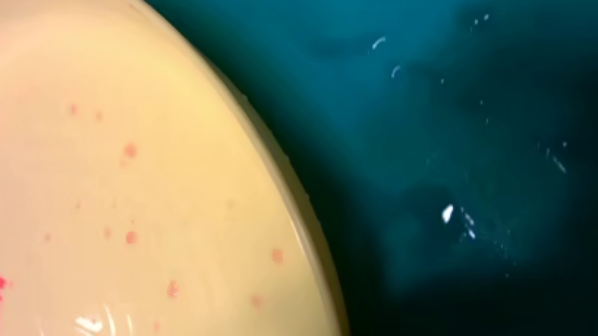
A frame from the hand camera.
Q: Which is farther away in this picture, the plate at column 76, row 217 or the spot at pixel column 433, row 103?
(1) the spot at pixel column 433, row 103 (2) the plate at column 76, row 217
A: (2) the plate at column 76, row 217
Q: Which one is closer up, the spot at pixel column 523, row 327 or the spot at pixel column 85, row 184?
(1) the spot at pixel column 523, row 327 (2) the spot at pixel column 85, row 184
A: (1) the spot at pixel column 523, row 327
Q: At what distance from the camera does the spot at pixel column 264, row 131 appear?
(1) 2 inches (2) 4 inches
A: (2) 4 inches
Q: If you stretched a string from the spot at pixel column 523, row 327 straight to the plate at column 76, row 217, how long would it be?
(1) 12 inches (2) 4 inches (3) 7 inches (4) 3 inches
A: (2) 4 inches
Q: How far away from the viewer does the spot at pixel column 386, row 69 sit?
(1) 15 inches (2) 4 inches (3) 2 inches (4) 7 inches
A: (2) 4 inches
